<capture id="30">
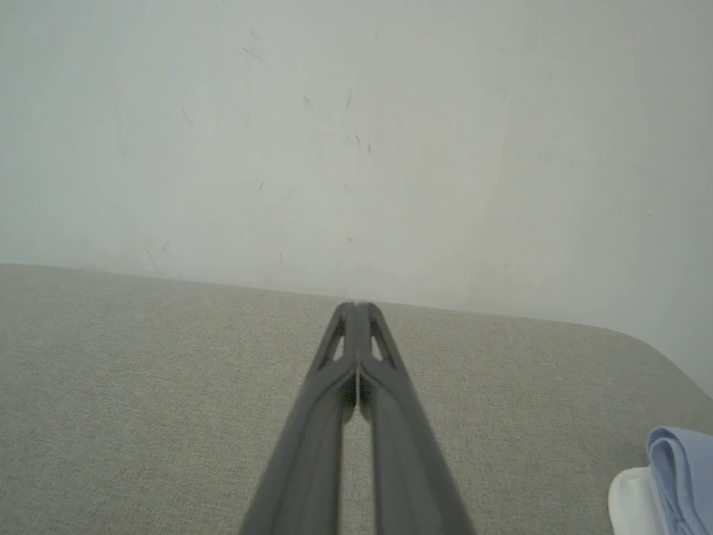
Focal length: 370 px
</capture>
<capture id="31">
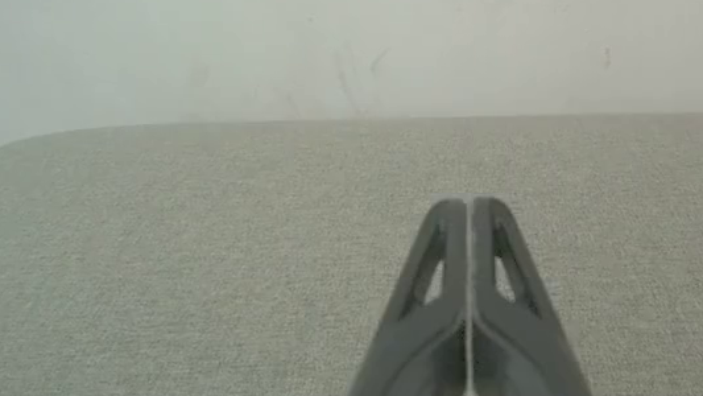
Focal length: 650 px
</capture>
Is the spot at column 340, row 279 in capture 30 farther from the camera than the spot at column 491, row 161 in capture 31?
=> Yes
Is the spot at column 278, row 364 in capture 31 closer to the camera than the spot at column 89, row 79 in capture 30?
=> Yes
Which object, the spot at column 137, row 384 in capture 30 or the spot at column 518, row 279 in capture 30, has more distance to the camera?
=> The spot at column 518, row 279 in capture 30
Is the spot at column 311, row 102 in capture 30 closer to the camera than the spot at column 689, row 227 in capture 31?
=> No
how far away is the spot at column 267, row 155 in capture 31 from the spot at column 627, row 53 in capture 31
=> Roughly 37.0 centimetres
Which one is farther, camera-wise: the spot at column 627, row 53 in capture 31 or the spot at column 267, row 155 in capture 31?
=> The spot at column 627, row 53 in capture 31
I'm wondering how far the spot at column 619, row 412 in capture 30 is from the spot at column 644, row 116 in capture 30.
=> Roughly 42.9 centimetres
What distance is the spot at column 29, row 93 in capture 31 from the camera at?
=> Roughly 75.3 centimetres
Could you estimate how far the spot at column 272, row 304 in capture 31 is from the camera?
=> Roughly 31.8 centimetres
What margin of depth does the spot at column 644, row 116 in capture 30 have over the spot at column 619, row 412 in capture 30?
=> Roughly 19.9 centimetres
